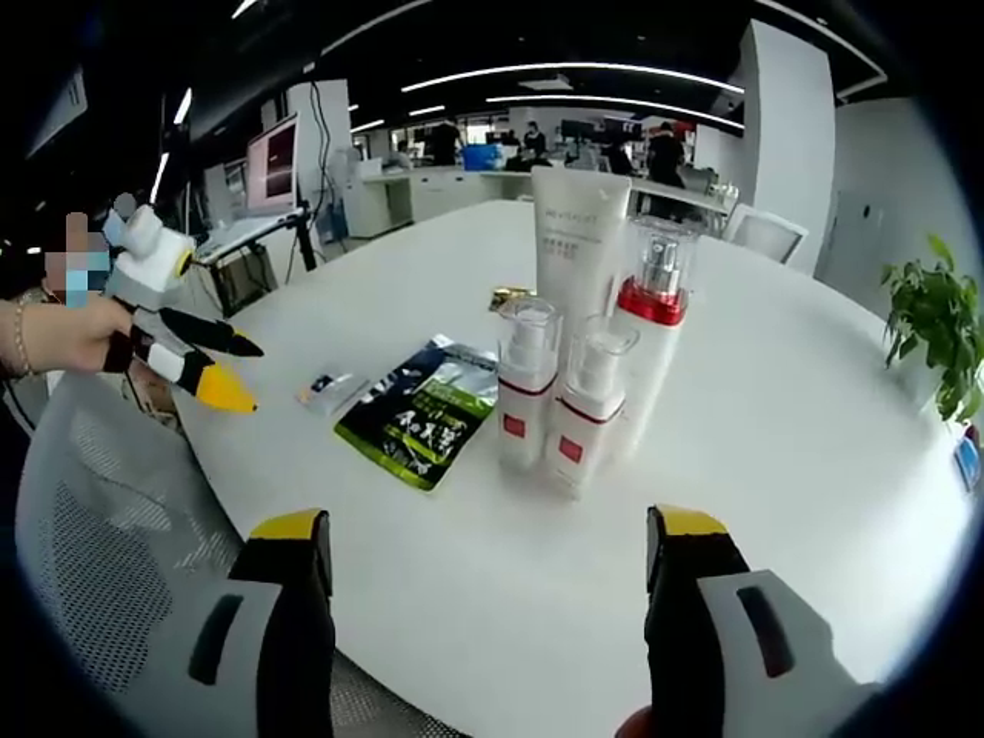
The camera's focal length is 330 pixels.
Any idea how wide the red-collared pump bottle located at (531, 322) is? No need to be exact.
3cm
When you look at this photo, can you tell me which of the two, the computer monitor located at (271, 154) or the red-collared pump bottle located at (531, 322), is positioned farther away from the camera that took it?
The computer monitor
